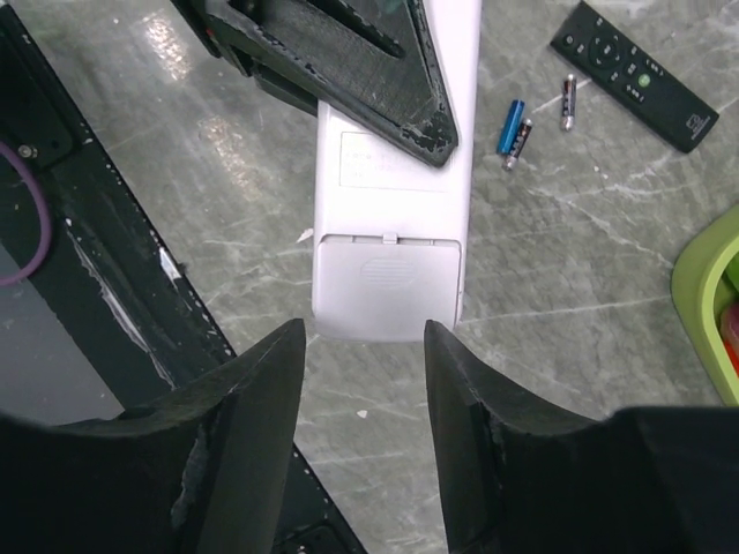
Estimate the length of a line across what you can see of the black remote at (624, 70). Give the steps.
True span ≈ 14.9 cm
Edges: (565, 22), (704, 135)
Span in pixels = √((704 - 565)² + (135 - 22)²) = 179 px
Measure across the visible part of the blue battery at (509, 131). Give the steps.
True span ≈ 4.4 cm
Edges: (502, 154), (520, 100)
Span in pixels = √((520 - 502)² + (154 - 100)²) = 57 px
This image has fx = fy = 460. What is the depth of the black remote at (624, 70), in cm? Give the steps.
Distance from the camera = focal length × true span / span in pixels = 460 × 14.9 / 179 = 38.3 cm
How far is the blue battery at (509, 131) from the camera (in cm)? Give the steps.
Distance from the camera = focal length × true span / span in pixels = 460 × 4.4 / 57 = 35.5 cm
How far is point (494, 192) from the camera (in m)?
0.392
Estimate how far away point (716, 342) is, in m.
0.339
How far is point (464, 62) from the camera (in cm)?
15.0
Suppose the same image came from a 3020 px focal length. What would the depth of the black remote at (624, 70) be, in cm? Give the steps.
Distance from the camera = focal length × true span / span in pixels = 3020 × 14.9 / 179 = 251.4 cm
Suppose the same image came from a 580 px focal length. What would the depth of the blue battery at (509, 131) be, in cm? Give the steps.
Distance from the camera = focal length × true span / span in pixels = 580 × 4.4 / 57 = 44.8 cm
